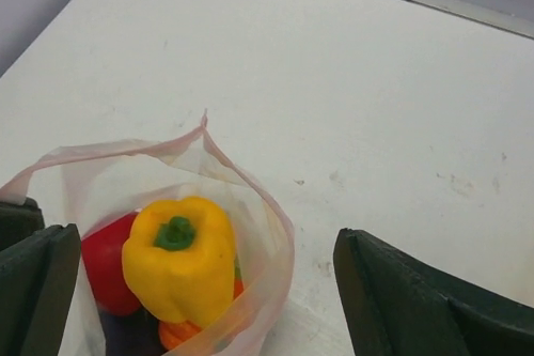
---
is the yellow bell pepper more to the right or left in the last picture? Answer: left
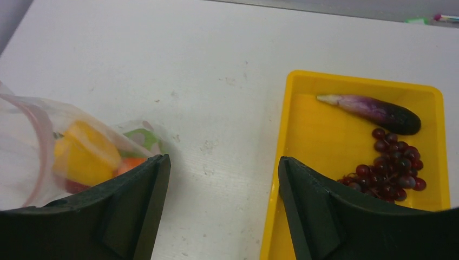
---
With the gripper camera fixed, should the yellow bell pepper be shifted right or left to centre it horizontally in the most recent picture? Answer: right
